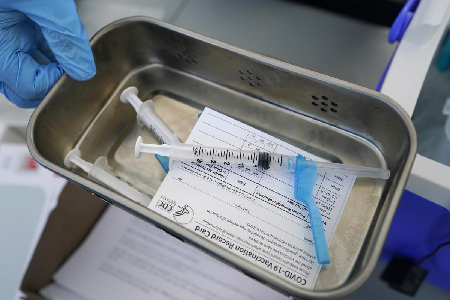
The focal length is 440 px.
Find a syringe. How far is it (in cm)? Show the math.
Position in the image: (249, 158)
Edges: (134, 148), (388, 173)
Apparent span = sqrt((388 - 134)^2 + (173 - 148)^2) = 255 px
Real span ≈ 14.2 cm
Depth = focal length * real span / apparent span = 440 * 14.2 / 255 = 24.5 cm
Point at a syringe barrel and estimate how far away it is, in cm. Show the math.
Position in the image: (231, 157)
Edges: (171, 151), (294, 164)
Apparent span = sqrt((294 - 171)^2 + (164 - 151)^2) = 124 px
Real span ≈ 6.9 cm
Depth = focal length * real span / apparent span = 440 * 6.9 / 124 = 24.5 cm
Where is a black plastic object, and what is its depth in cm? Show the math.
Position in the image: (404, 275)
Edges: (385, 269), (423, 281)
Apparent span = sqrt((423 - 385)^2 + (281 - 269)^2) = 40 px
Real span ≈ 3.2 cm
Depth = focal length * real span / apparent span = 440 * 3.2 / 40 = 35.2 cm
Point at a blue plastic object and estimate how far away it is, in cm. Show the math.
Position in the image: (308, 200)
Edges: (299, 154), (325, 264)
Apparent span = sqrt((325 - 299)^2 + (264 - 154)^2) = 113 px
Real span ≈ 6.1 cm
Depth = focal length * real span / apparent span = 440 * 6.1 / 113 = 23.8 cm
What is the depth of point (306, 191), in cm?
23.7
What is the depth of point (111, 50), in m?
0.273
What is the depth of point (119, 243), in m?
0.336
